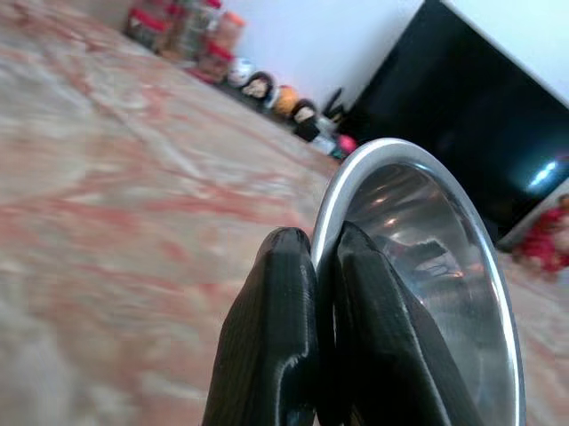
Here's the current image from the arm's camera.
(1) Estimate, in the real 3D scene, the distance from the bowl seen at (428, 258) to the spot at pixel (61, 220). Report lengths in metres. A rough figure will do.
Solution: About 0.24 metres
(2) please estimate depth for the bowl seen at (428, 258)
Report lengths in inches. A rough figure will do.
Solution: About 6 inches
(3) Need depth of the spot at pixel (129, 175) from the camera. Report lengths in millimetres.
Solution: About 341 millimetres
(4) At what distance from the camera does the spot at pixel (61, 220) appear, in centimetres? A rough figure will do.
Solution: About 26 centimetres
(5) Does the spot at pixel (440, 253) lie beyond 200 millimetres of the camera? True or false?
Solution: False
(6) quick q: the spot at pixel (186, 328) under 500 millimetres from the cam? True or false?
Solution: True
